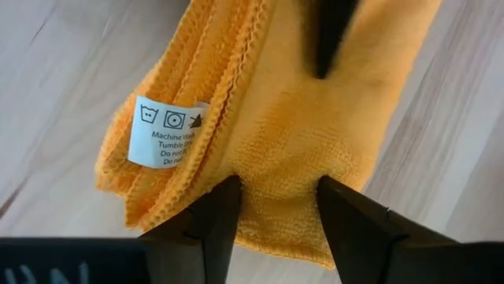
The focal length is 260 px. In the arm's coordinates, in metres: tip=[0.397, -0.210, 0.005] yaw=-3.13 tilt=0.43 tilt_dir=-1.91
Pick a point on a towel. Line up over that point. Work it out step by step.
Towel: pixel (293, 129)
Going straight down, the gripper lands at: (277, 189)
Error right in the picture ≈ 0.005 m
Error up in the picture ≈ 0.025 m
Picture right, in the arm's axes = (cos(yaw), sin(yaw)) = (cos(-3.13), sin(-3.13)) = (-1.000, -0.012)
Picture up, in the arm's axes = (-sin(yaw), cos(yaw)) = (0.012, -1.000)
Move = error right · picture right + error up · picture up = 0.005 · (-1.000, -0.012) + 0.025 · (0.012, -1.000) = (-0.005, -0.025) m
New position = tip + move = (0.397, -0.210) + (-0.005, -0.025) = (0.392, -0.235) m
Length of the move = √((-0.005)² + (-0.025)²) = 0.025 m
Lined up already (within 0.02 m)? 0.025 ≥ 0.02, so no
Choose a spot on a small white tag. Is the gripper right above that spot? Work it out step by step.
Small white tag: pixel (167, 123)
Going straight down, the gripper lands at: (277, 189)
Error right in the picture ≈ -0.043 m
Error up in the picture ≈ 0.025 m
Picture right, in the arm's axes = (cos(yaw), sin(yaw)) = (cos(-3.13), sin(-3.13)) = (-1.000, -0.012)
Picture up, in the arm's axes = (-sin(yaw), cos(yaw)) = (0.012, -1.000)
Move = error right · picture right + error up · picture up = -0.043 · (-1.000, -0.012) + 0.025 · (0.012, -1.000) = (0.043, -0.024) m
New position = tip + move = (0.397, -0.210) + (0.043, -0.024) = (0.440, -0.234) m
Length of the move = √(0.043² + (-0.024)²) = 0.049 m
Lined up (within 0.02 m)? 0.049 ≥ 0.02, so no
